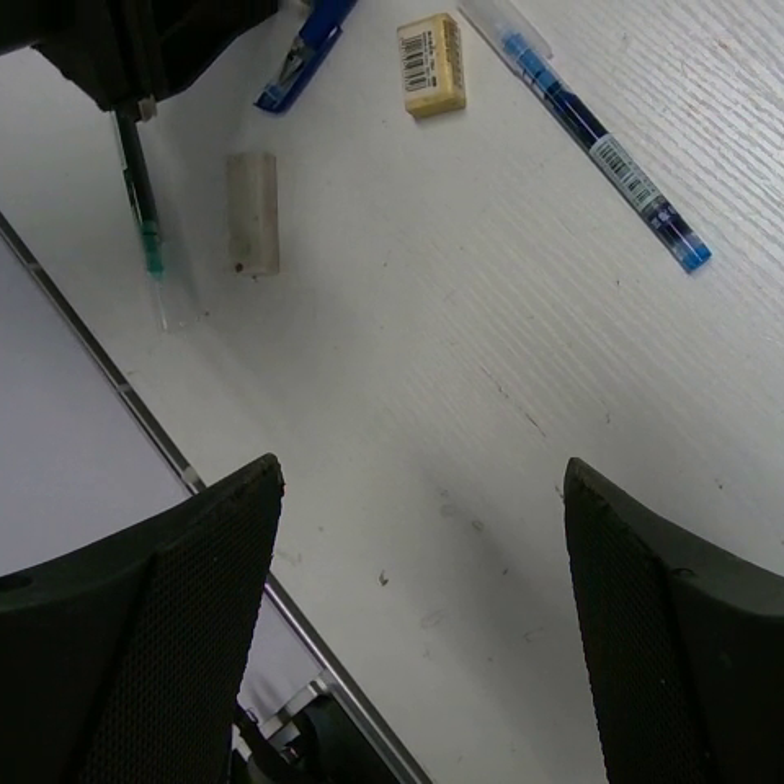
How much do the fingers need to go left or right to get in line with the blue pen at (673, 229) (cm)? For the blue pen at (673, 229): 8 cm right.
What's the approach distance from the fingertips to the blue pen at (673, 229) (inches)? Roughly 4 in ahead of the tips.
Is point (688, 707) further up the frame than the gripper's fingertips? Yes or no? No.
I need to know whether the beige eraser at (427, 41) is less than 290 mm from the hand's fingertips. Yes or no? yes
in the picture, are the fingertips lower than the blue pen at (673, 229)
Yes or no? Yes.
